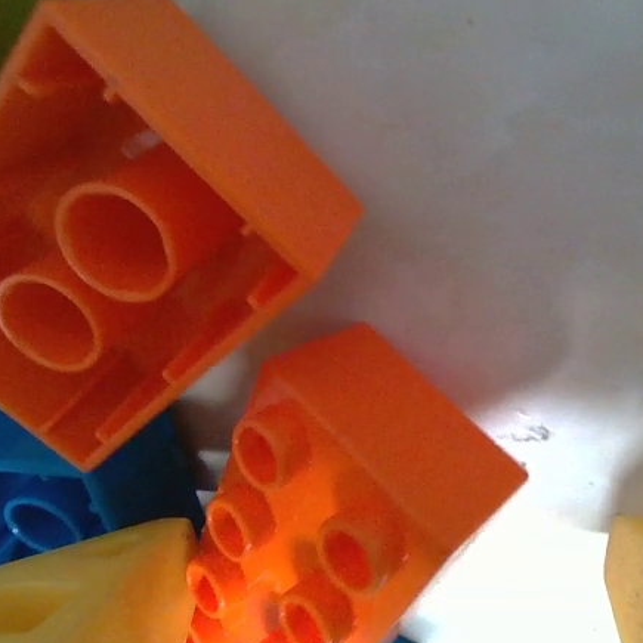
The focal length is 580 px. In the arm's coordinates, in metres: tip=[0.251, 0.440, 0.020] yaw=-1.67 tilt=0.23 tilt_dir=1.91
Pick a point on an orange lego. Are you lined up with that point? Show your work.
Orange lego: pixel (348, 497)
Spot straight below the gripper: (403, 545)
Error right in the picture: about -0.004 m
Error up in the picture: about 0.024 m
Picture right, in the arm's axes = (cos(yaw), sin(yaw)) = (cos(-1.67), sin(-1.67)) = (-0.099, -0.995)
Picture up, in the arm's axes = (-sin(yaw), cos(yaw)) = (0.995, -0.099)
Move = error right * picture right + error up * picture up = -0.004 * (-0.099, -0.995) + 0.024 * (0.995, -0.099) = (0.024, 0.002) m
Target = tip + move = (0.251, 0.440) + (0.024, 0.002) = (0.275, 0.442) m
Distance to move = sqrt(0.024^2 + 0.002^2) = 0.024 m
Lined up (within 0.02 m)? 0.024 >= 0.02, so no
